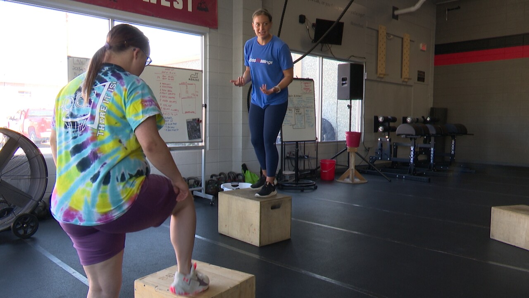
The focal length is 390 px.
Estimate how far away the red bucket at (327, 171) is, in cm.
617.6
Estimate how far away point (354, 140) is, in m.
5.758
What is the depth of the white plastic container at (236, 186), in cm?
448.0
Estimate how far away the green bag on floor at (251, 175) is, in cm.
522.3
